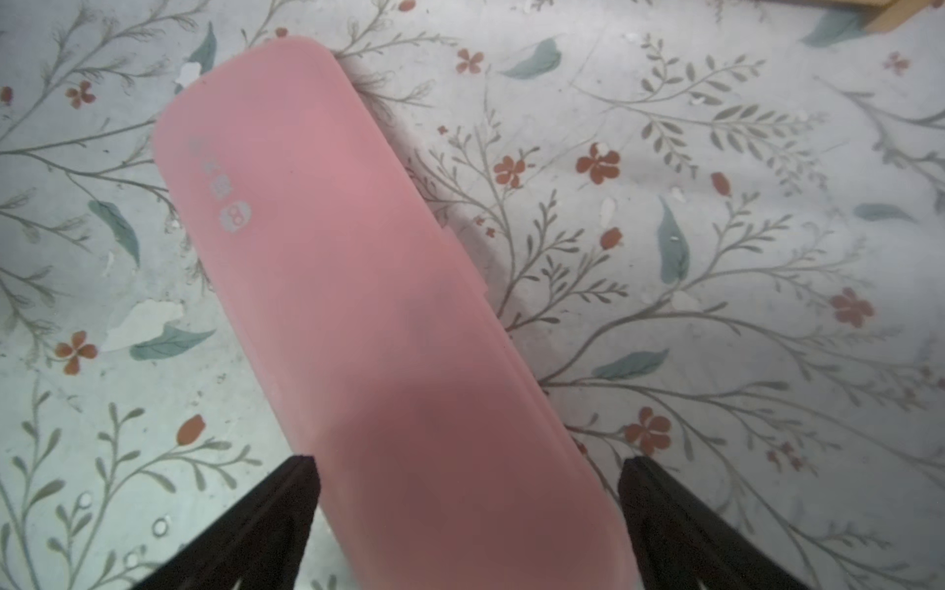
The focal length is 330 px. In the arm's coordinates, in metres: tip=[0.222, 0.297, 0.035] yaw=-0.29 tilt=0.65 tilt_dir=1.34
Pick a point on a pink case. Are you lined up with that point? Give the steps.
Pink case: at (464, 498)
Where the gripper would land if lowered vertically: (472, 460)
Offset right in the image ~ -0.003 m
Offset up in the image ~ -0.011 m
Image right, in the arm's axes = (cos(yaw), sin(yaw)) = (cos(-0.29), sin(-0.29)) = (0.958, -0.286)
Image up, in the arm's axes = (-sin(yaw), cos(yaw)) = (0.286, 0.958)
Move = offset right * image right + offset up * image up = -0.003 * (0.958, -0.286) + (-0.011) * (0.286, 0.958) = (-0.006, -0.010) m
New position = tip + move = (0.222, 0.297) + (-0.006, -0.010) = (0.216, 0.287) m
Length of the move = sqrt((-0.006)**2 + (-0.010)**2) = 0.012 m
Lined up (within 0.02 m)? 0.012 < 0.02, so yes
